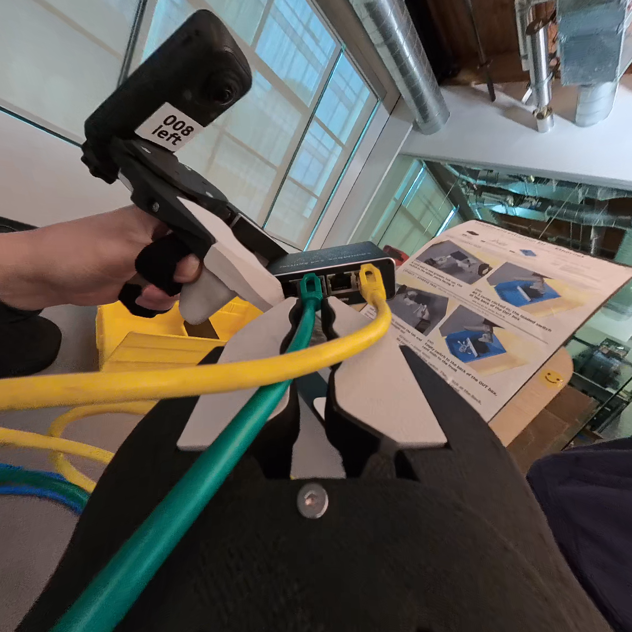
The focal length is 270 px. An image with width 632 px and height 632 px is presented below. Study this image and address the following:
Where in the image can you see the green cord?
(309, 307)

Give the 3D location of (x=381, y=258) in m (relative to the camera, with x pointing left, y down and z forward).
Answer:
(-0.038, -0.034, 0.156)

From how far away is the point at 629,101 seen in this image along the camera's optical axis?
6.491 feet

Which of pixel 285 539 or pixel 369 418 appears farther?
pixel 369 418

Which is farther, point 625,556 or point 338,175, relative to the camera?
point 338,175

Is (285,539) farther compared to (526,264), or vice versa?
(526,264)

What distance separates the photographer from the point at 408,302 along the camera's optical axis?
0.502 meters

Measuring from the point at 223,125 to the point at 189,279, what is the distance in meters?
3.060

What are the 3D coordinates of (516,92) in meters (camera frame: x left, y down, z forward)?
(-1.908, -2.121, 2.522)

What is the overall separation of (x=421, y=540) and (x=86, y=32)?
3.071 meters

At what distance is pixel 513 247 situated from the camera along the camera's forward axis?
498 millimetres

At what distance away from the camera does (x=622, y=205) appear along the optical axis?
9.821ft

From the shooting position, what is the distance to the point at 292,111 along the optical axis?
277.8cm

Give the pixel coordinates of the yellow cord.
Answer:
[371,280]

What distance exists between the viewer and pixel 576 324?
36.8cm

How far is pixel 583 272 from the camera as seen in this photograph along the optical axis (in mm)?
426

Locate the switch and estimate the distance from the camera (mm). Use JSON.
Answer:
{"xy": [338, 260], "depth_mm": 166}

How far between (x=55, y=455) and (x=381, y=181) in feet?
13.128

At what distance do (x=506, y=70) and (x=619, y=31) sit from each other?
1.480 m

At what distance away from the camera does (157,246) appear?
14.8 centimetres
